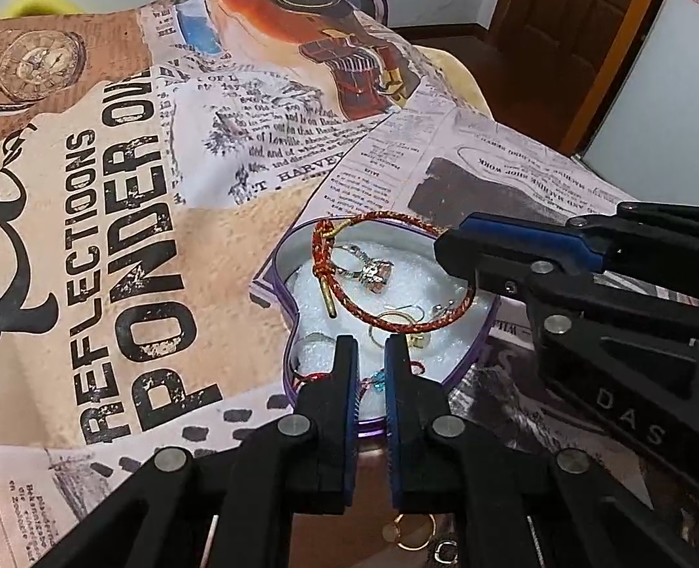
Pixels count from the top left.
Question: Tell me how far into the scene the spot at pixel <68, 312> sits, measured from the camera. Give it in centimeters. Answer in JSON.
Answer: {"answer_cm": 17.3}

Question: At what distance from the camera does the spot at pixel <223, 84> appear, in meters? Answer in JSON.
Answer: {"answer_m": 0.287}

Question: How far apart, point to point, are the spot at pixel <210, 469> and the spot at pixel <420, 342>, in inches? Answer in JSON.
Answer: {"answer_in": 4.1}

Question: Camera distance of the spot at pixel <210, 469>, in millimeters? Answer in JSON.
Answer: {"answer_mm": 73}

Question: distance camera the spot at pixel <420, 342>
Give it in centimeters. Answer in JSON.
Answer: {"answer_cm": 15.8}

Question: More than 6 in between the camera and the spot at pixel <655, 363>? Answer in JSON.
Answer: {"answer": false}

